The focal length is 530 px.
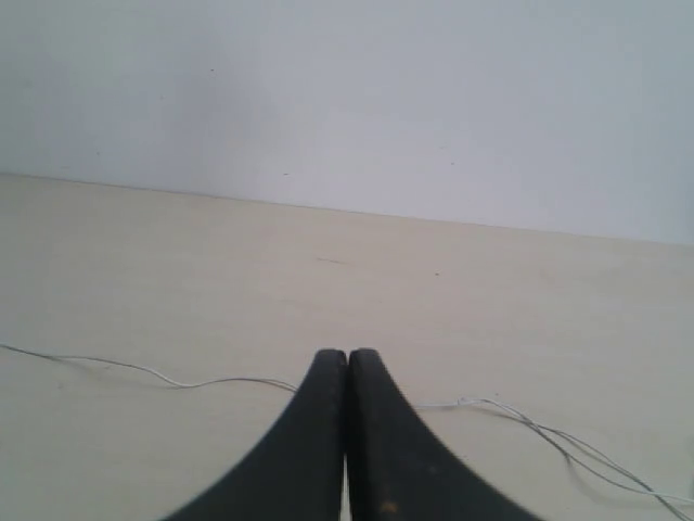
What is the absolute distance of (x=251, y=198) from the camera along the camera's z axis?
2.305ft

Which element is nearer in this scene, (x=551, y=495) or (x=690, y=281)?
(x=551, y=495)

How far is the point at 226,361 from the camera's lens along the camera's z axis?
0.424m

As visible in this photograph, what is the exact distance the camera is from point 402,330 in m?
0.482

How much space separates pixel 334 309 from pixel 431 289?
111 millimetres

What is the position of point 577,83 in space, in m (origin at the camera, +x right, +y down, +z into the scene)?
(0.257, -0.173, 0.597)

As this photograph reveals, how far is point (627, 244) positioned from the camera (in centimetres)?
69.0

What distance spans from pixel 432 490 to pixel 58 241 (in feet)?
1.906

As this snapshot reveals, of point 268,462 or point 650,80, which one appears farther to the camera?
point 650,80

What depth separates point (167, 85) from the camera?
64.6 centimetres

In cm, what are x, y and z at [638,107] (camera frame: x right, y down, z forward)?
(32.8, -14.7, 60.4)

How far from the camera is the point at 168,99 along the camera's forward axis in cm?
65.3

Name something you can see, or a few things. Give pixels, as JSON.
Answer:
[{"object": "cable", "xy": [164, 378]}]

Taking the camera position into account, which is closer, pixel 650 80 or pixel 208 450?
pixel 208 450

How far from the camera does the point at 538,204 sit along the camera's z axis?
67.4 centimetres

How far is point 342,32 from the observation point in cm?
59.6

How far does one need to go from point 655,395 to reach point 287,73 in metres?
0.489

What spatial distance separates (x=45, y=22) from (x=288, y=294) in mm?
438
